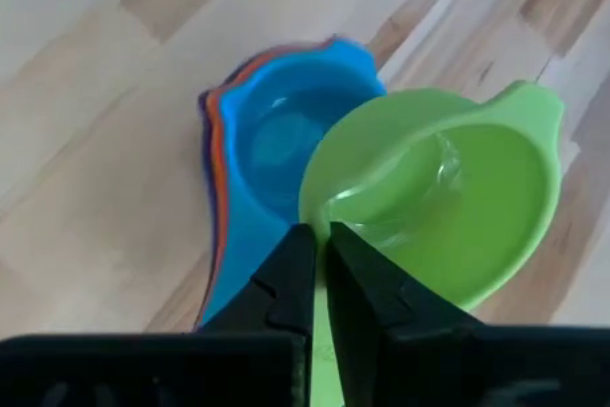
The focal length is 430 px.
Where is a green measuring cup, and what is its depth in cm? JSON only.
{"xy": [434, 168], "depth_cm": 13.6}
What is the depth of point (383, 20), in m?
0.253
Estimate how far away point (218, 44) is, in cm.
22.8
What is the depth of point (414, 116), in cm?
11.0
